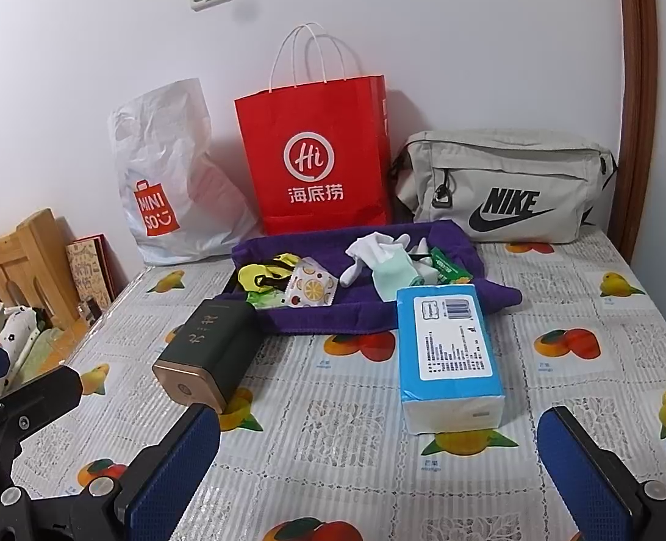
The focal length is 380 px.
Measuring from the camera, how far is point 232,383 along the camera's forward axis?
39.4 centimetres

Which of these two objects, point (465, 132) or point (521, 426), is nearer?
point (521, 426)

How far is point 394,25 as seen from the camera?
0.56 metres

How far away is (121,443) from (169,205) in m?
0.39

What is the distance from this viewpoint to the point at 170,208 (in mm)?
599

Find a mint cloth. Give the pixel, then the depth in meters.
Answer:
(396,272), 0.451 meters

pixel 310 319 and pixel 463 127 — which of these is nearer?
pixel 310 319

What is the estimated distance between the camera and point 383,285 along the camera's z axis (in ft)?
1.54

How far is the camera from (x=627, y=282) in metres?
0.44

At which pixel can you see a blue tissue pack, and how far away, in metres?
(447, 349), 0.327 metres

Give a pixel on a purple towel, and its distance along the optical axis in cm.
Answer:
[310,315], 44.8 cm

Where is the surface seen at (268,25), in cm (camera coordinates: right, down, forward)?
(-13.5, -46.3, 59.7)

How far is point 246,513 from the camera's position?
274 mm

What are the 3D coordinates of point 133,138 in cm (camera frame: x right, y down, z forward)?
(-34.0, -22.5, 54.3)

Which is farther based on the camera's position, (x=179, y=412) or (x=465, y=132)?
(x=465, y=132)

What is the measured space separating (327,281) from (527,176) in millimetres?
355

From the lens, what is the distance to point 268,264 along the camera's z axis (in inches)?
21.31

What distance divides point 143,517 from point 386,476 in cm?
26.9

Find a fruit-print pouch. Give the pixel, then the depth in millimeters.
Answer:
(310, 285), 492 millimeters

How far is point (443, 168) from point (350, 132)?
0.16 meters

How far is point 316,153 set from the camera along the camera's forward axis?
1.939ft
